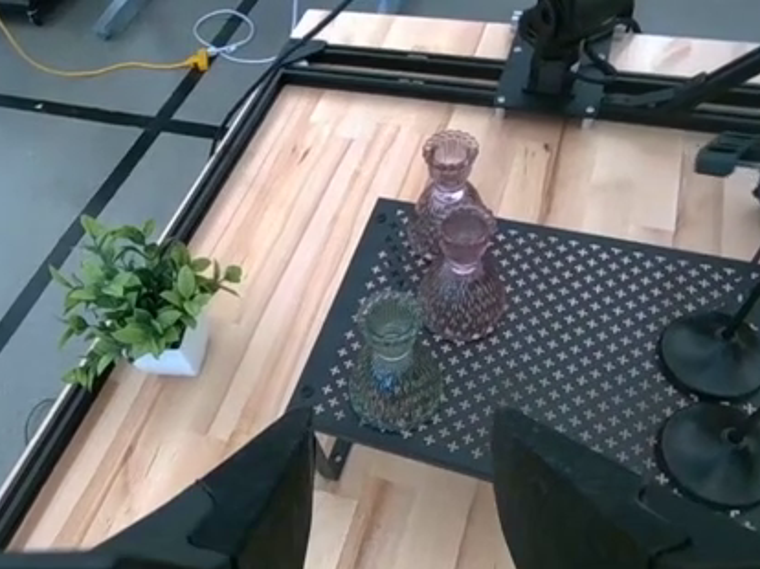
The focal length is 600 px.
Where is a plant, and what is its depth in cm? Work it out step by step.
Position in the image: (140, 287)
Endpoints: (86, 387), (163, 242)
Span in the image = sqrt((163 - 86)^2 + (387 - 242)^2) = 164 px
Actual span: about 14.4 cm
Depth = focal length * actual span / span in the image = 600 * 14.4 / 164 = 52.7 cm
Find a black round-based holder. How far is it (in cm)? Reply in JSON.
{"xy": [720, 456], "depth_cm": 35.9}
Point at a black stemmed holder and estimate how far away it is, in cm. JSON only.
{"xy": [711, 351], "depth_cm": 40.4}
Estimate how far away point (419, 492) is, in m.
0.518
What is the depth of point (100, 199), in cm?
202.2
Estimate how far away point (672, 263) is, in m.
0.450
